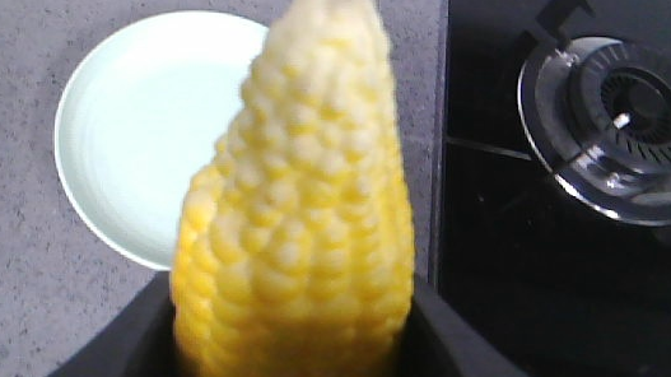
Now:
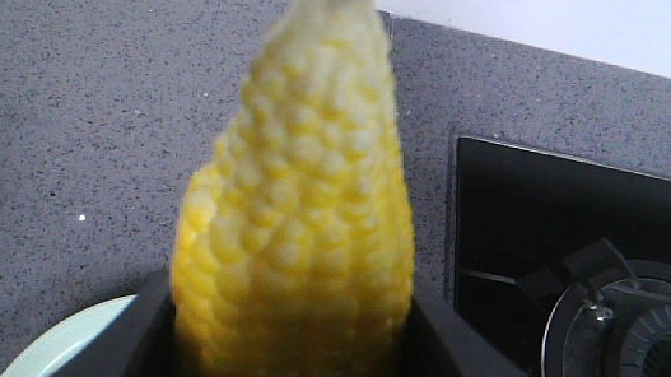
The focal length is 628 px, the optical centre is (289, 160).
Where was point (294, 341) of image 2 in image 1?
moved
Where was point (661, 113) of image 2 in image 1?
out of view
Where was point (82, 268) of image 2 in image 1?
[143, 4]
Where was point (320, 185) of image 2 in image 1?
moved
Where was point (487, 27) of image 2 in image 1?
out of view
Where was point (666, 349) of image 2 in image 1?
[620, 77]
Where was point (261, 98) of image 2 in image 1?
moved
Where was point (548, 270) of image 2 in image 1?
[525, 31]
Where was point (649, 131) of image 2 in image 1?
out of view
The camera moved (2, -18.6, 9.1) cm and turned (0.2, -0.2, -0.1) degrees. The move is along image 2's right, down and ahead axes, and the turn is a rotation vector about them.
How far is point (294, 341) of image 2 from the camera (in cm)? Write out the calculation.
Match in image 1: it moved, so can't triangulate
Estimated depth ≈ 9.2 cm
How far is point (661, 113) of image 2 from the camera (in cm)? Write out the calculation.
Match in image 1: out of view, so can't triangulate
Estimated depth ≈ 53.5 cm
